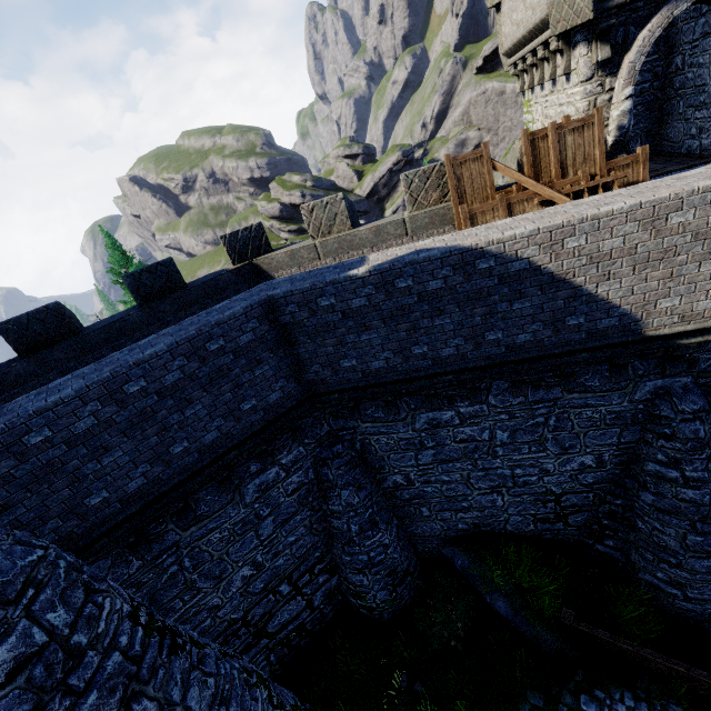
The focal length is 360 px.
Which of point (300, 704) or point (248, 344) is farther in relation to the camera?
point (300, 704)

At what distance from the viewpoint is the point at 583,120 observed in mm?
8328

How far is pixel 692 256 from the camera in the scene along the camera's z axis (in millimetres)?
5926

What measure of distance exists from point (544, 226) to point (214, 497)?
8.70 metres

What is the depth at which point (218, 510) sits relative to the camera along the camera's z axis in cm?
833

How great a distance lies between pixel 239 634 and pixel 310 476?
15.3 feet

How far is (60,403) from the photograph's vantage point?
18.7 feet

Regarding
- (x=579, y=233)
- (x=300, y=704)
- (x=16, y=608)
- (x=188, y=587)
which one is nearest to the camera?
(x=16, y=608)

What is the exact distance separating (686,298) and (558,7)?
695 centimetres

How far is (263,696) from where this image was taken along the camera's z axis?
7.36 m

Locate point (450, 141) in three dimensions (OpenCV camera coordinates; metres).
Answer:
(16.92, -38.11, 63.34)

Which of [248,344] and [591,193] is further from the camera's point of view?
[591,193]

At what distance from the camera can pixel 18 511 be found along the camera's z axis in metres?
5.71

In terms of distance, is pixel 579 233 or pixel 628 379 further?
pixel 628 379

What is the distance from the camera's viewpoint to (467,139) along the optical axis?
6347cm

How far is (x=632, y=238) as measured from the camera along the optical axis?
5.90 metres

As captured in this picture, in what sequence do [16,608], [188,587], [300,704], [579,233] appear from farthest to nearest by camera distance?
[300,704], [188,587], [579,233], [16,608]

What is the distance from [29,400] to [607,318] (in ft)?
33.4

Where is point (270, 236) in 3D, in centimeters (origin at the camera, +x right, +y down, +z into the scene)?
(-1593, -2238, 6662)

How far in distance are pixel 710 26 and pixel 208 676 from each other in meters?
18.9

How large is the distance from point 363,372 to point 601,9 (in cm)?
924

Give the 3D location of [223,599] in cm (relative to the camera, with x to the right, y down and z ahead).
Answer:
(-334, 619, 902)

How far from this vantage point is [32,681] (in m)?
4.21
